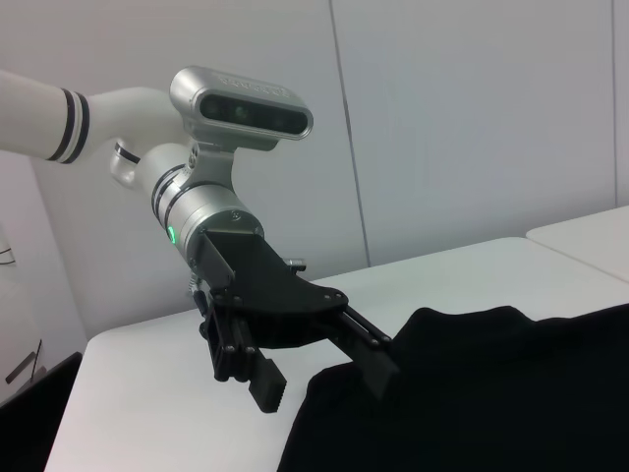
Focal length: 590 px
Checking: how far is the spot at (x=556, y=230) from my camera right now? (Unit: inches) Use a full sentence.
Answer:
Relative to the camera, the spot at (x=556, y=230) sits at a depth of 32.8 in.
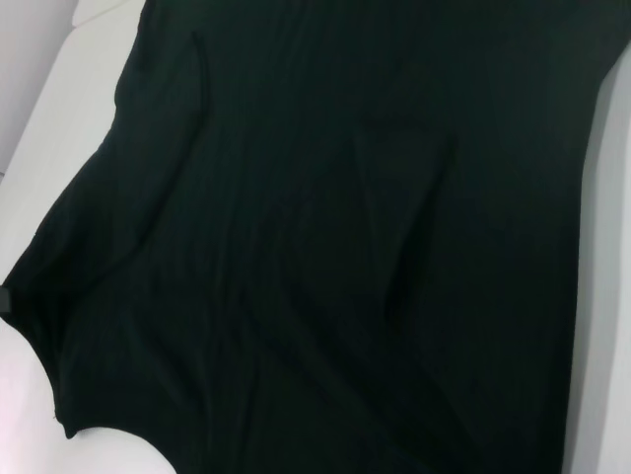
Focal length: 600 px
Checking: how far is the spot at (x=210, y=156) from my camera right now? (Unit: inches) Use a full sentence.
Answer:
Relative to the camera, the spot at (x=210, y=156) sits at a depth of 17.2 in.
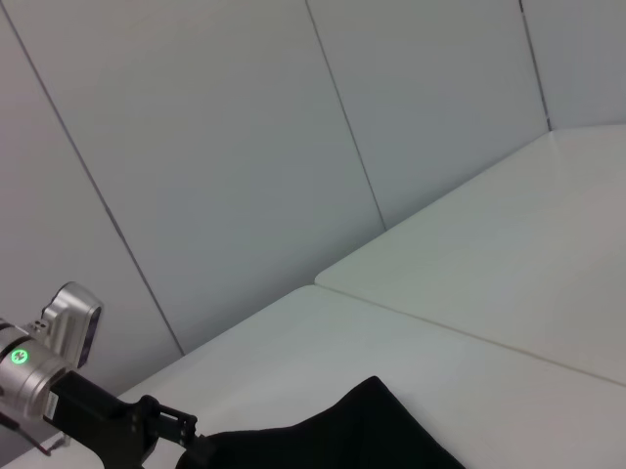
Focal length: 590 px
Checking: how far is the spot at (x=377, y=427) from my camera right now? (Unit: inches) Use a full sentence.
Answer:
Relative to the camera, the spot at (x=377, y=427) sits at a depth of 20.8 in.
